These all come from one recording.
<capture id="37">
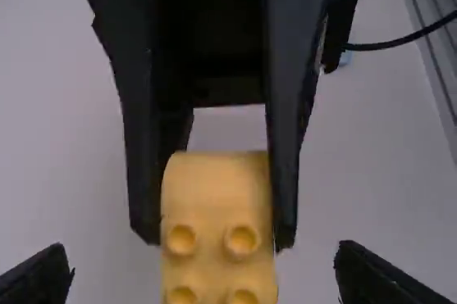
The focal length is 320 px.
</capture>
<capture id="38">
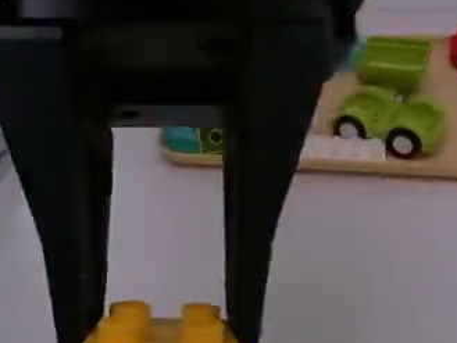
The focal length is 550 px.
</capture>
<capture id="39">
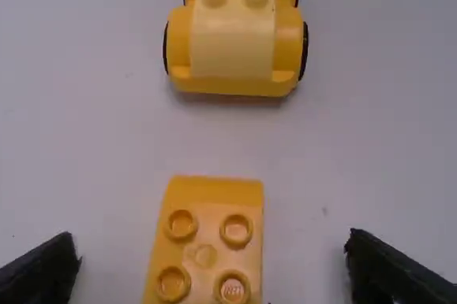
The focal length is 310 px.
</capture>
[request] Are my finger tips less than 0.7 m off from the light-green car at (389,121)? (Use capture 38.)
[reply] yes
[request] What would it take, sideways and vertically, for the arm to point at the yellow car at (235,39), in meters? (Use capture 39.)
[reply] Roughly 0.009 m right and 0.054 m up.
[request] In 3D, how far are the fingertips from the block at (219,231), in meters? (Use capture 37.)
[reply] Distance is 0.019 m.
